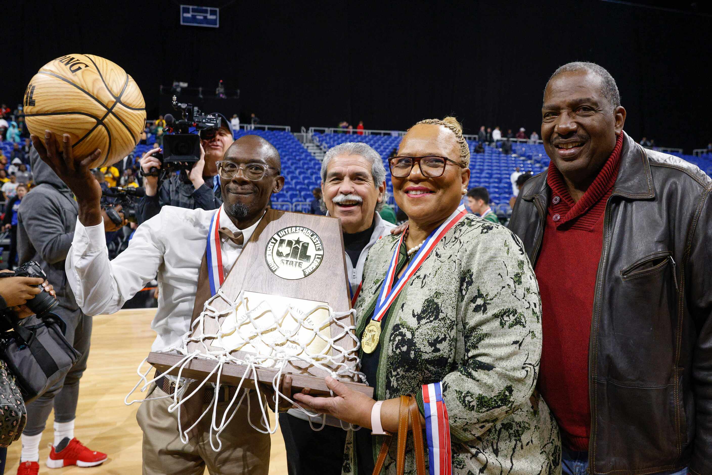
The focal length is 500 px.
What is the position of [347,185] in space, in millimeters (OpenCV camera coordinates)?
(-34, -196, 1882)

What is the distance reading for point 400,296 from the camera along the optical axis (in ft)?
4.00

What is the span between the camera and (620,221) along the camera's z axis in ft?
4.21

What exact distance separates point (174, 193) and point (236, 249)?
3.66ft

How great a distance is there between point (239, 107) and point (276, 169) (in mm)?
15386

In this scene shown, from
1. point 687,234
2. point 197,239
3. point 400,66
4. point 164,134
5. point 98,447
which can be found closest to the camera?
point 687,234

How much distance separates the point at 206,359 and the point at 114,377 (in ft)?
10.8

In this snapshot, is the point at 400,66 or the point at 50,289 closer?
the point at 50,289

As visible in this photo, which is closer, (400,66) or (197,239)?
(197,239)

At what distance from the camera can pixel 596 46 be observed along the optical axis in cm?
1877

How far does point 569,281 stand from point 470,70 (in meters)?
19.3

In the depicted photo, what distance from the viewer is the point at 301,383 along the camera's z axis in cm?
115

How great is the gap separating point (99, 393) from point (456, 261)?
3.51m

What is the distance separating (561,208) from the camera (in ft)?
4.71

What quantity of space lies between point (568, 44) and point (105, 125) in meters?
20.8

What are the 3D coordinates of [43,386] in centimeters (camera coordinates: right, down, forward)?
(-107, 51, 170)

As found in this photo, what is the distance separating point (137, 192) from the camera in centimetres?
281

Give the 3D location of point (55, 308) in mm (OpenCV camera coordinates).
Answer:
(-1520, 359, 2508)

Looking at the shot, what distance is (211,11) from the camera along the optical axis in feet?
51.0

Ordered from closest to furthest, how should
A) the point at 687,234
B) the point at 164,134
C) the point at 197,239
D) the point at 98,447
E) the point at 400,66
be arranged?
the point at 687,234 < the point at 197,239 < the point at 164,134 < the point at 98,447 < the point at 400,66

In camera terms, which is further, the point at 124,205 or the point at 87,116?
the point at 124,205

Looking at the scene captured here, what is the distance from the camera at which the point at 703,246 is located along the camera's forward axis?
3.95ft

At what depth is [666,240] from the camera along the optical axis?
123 cm
